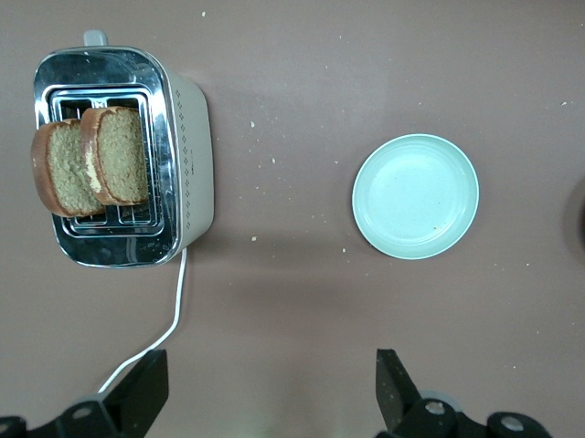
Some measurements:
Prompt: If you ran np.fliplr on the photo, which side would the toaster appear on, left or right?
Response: right

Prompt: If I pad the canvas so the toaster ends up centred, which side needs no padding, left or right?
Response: right

